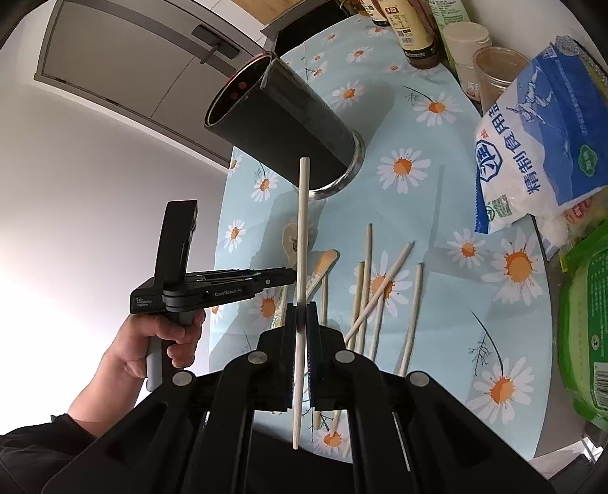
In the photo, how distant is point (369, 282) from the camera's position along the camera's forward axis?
23.3 cm

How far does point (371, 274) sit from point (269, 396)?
7.41 inches

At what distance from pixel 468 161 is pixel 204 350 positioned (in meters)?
1.622

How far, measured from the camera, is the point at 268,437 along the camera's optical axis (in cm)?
24.5

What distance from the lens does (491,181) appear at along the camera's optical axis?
0.155 meters

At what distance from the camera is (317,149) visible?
0.243 meters

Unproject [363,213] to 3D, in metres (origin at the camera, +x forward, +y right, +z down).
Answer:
(0.260, 0.066, -0.037)

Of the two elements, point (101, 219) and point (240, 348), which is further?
point (101, 219)

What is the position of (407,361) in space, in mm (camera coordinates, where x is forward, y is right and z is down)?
(185, 93, 102)

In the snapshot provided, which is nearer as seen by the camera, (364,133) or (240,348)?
(364,133)

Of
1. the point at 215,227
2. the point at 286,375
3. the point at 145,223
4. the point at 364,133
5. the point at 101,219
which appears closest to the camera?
the point at 286,375

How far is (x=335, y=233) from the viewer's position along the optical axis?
0.909 ft

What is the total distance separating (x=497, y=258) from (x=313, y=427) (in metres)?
0.255

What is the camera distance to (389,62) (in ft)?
0.966

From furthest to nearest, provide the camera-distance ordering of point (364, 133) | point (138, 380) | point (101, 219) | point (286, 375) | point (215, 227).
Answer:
point (215, 227) > point (101, 219) > point (364, 133) > point (138, 380) > point (286, 375)

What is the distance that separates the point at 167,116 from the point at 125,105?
1.056ft

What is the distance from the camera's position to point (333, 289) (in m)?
0.258

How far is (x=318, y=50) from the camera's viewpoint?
445 millimetres

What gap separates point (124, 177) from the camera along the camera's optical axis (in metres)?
1.149

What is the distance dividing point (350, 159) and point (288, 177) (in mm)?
80

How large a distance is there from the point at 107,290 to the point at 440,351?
1.444 metres

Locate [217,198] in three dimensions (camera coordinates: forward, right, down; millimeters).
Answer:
(1744, -663, -376)

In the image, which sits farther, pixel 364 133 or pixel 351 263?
pixel 364 133
